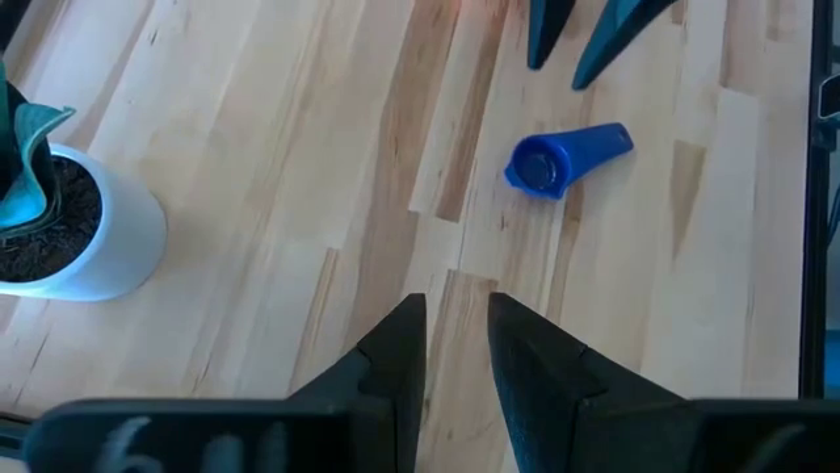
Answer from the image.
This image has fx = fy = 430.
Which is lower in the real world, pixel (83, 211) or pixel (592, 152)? pixel (592, 152)
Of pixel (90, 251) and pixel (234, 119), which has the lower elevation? pixel (234, 119)
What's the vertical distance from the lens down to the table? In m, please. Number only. 0.348
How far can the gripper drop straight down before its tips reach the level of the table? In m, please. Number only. 0.238
